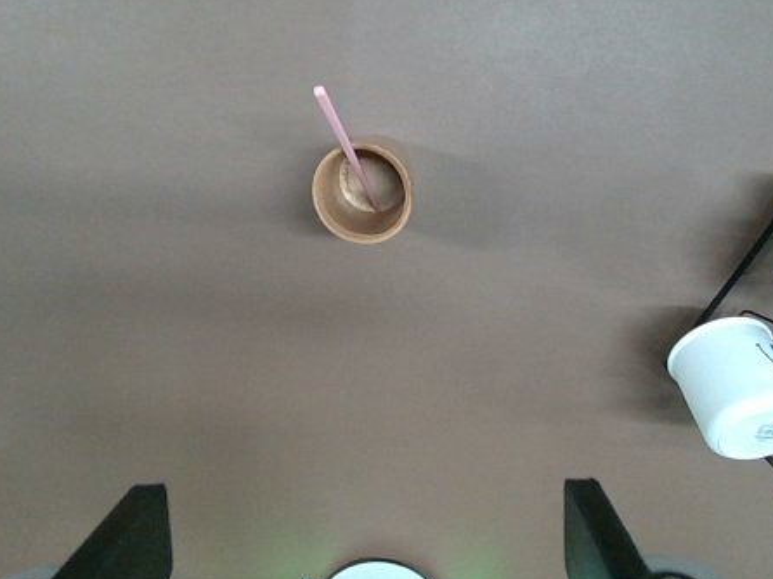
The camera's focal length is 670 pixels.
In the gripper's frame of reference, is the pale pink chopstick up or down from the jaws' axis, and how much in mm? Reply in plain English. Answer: The up/down offset of the pale pink chopstick from the tool axis, in the tool frame, is 69 mm up.
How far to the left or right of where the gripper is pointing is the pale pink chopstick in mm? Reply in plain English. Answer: To line the gripper up with the pale pink chopstick, it needs to move 29 mm left.
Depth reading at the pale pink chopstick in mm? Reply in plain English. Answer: The camera is separated from the pale pink chopstick by 569 mm.
